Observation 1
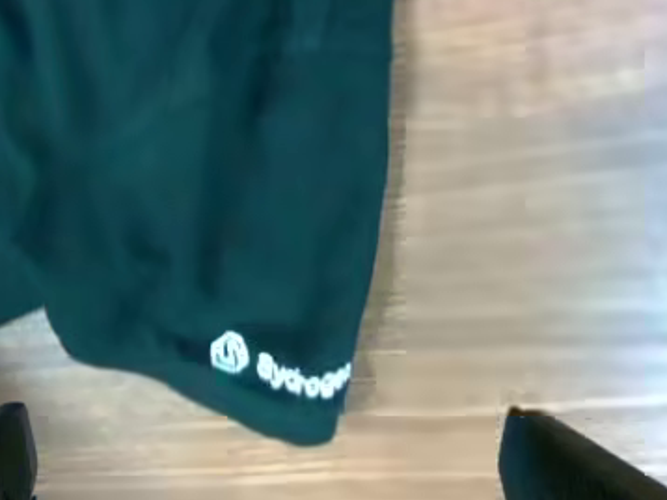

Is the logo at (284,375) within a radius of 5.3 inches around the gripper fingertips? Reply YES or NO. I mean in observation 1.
NO

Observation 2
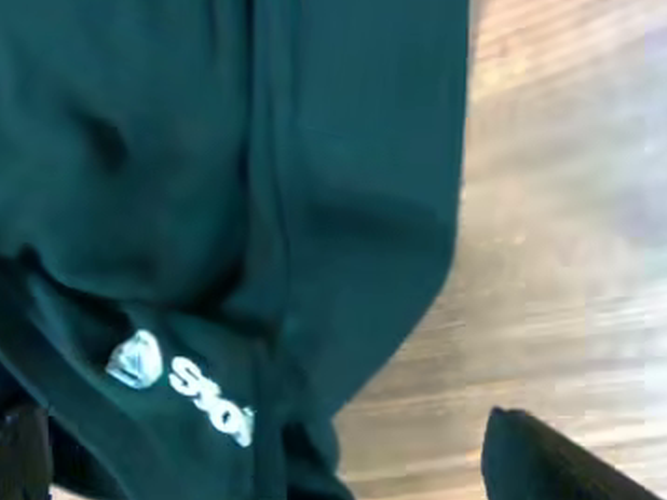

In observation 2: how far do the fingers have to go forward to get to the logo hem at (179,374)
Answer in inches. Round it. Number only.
4

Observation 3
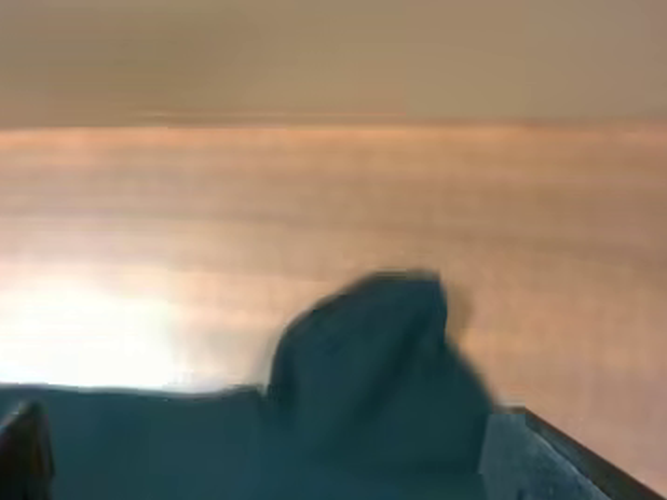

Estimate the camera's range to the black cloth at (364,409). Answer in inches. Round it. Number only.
14

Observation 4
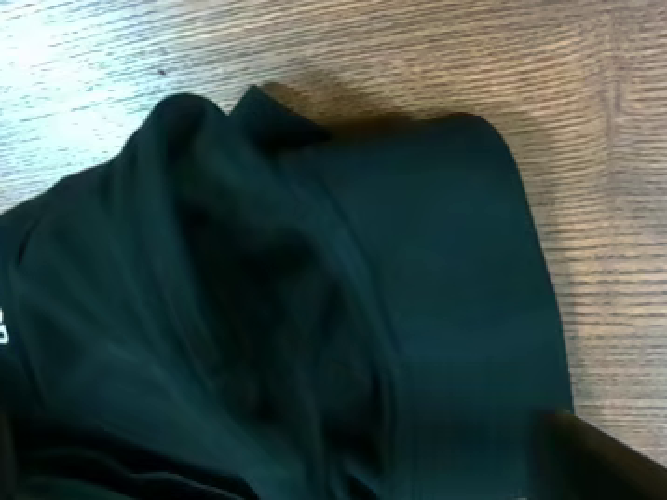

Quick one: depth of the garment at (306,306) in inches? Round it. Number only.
8

